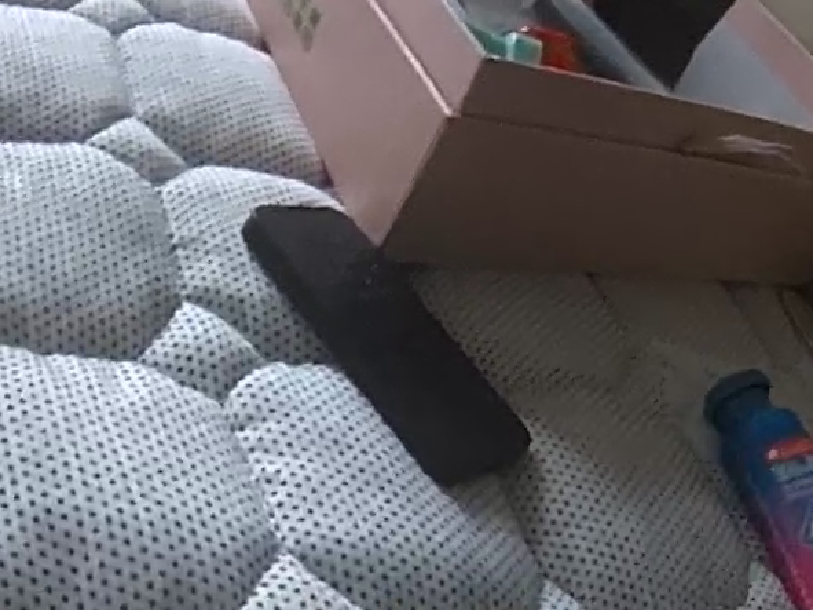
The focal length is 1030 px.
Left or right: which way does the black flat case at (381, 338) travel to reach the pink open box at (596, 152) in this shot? Right.
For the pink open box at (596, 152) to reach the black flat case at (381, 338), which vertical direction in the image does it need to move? Down.
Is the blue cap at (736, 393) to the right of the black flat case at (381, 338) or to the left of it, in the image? Right.
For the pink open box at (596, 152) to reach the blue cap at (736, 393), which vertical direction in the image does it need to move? Down.
